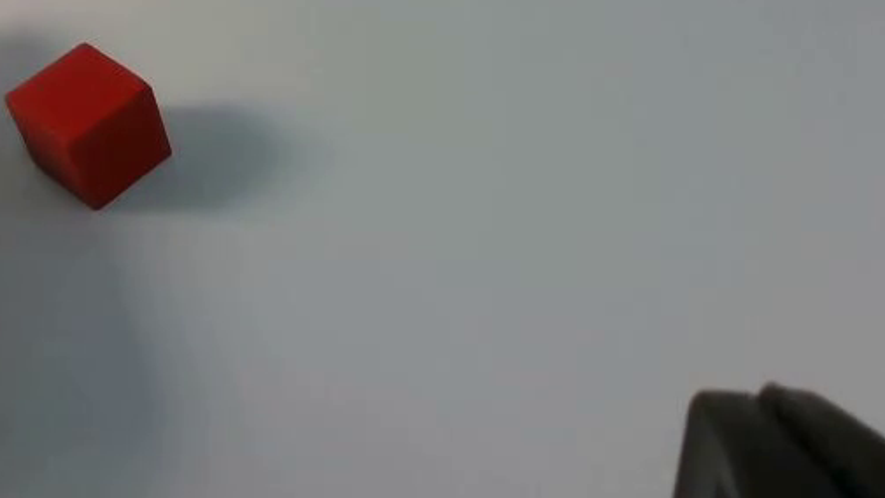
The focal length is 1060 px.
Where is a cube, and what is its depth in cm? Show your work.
Pixel: (90, 123)
Edge pixels: (49, 64), (134, 184)
Apparent size = √((134 − 49)² + (184 − 64)²) = 147 px
True size ≈ 7.0 cm
Distance = focal length × true size ÷ apparent size = 1060 × 7.0 ÷ 147 = 50.5 cm
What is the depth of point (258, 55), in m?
0.581
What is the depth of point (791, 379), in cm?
43.0
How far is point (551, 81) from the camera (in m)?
0.550
